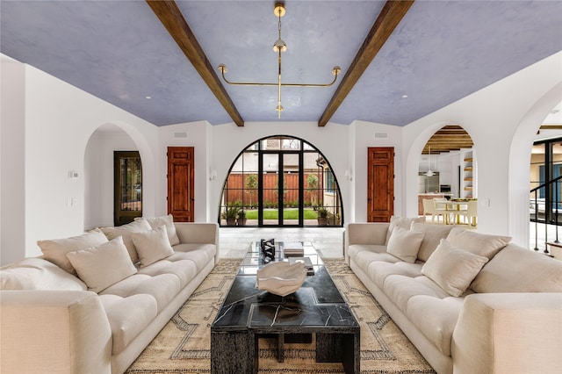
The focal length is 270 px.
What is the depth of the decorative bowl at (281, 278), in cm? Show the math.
Edges: (256, 277), (306, 277)
Real span ≈ 39.2 cm
Span in pixels = 306 - 256 = 50 px
Depth = focal length · real span / span in pixels = 270 · 39.2 / 50 = 211.7 cm
